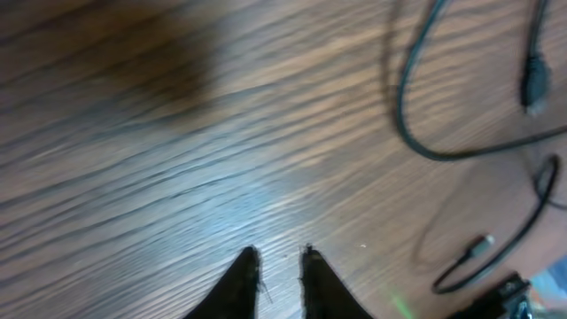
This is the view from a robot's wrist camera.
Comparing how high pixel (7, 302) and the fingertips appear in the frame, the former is lower.
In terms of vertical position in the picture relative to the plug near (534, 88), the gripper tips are further down.
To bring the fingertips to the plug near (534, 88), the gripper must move 16 cm right, 3 cm up and 12 cm forward.
